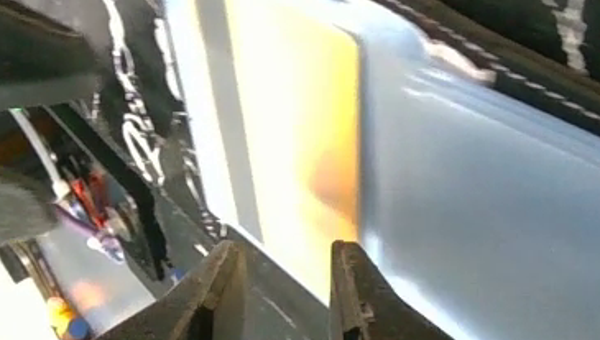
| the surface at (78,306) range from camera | 75.9 centimeters |
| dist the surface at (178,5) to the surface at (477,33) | 8.3 centimeters |
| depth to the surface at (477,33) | 10.2 centimeters |
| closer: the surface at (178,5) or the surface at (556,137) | The surface at (556,137) |
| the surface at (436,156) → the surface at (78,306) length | 70.5 centimeters |
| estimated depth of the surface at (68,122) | 34.5 centimeters |
